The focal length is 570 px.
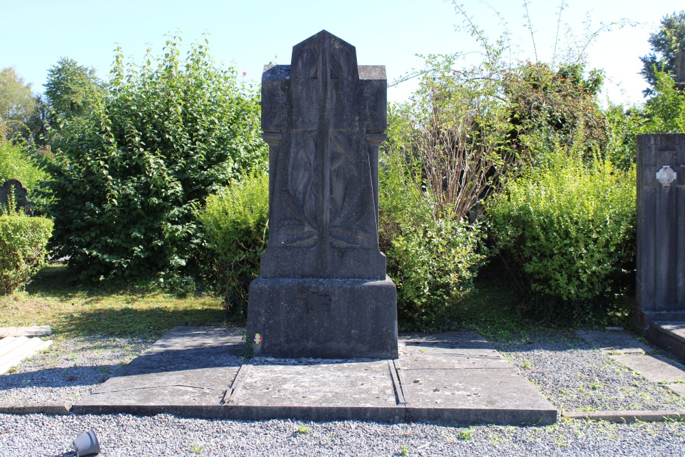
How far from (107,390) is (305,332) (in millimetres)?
1488

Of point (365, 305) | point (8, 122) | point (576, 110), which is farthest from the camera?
point (8, 122)

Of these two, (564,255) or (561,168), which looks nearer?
(564,255)

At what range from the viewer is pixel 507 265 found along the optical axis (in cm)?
669

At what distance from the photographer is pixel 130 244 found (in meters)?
8.52

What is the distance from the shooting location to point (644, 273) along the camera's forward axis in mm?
5809

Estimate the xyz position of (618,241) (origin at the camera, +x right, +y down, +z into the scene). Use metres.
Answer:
(2.87, 0.13, 5.95)

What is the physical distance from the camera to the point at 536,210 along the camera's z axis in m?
6.12

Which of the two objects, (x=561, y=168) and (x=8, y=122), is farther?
(x=8, y=122)

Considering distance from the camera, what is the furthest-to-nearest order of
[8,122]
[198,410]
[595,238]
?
1. [8,122]
2. [595,238]
3. [198,410]

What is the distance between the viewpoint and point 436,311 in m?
5.92

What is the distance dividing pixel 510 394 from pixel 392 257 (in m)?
2.43

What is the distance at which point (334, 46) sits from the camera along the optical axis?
4.59 metres

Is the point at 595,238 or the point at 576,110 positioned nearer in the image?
the point at 595,238

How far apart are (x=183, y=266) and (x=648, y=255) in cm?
636

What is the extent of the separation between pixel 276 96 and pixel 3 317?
4.77m

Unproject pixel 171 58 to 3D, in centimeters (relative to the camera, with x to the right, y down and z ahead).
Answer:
(-273, -272, 917)

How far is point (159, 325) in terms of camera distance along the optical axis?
6.44 meters

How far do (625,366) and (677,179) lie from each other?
84.3 inches

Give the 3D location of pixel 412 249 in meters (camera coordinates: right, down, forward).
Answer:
(0.70, 0.21, 5.75)

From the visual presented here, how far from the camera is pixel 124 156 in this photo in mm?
8664

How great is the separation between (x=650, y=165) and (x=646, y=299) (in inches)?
53.2

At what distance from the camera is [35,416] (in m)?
3.56
